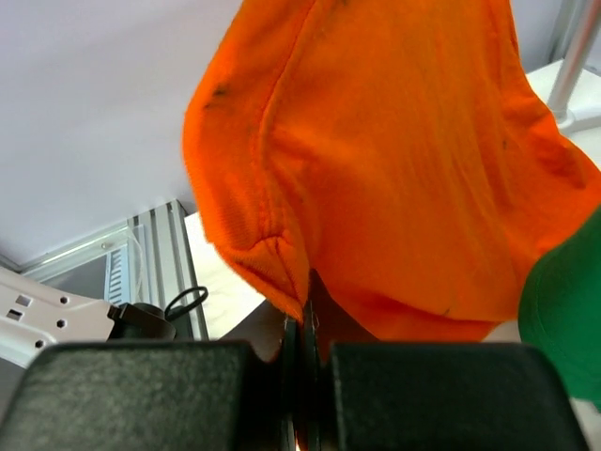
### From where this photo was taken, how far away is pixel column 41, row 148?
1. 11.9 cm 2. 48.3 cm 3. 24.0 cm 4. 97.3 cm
2.

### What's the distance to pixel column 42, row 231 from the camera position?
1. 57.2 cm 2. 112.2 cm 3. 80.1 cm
1.

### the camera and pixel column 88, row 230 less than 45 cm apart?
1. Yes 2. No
2.

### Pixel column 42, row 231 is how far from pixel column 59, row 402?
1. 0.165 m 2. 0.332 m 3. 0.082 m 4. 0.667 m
4.

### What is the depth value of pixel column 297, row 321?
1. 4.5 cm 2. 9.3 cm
2.

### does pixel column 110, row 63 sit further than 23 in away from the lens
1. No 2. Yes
1.

